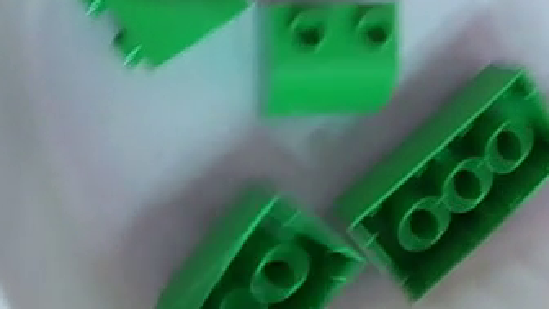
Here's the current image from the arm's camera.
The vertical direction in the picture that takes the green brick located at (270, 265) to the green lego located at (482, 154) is up.
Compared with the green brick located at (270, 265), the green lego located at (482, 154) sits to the right in the photo.
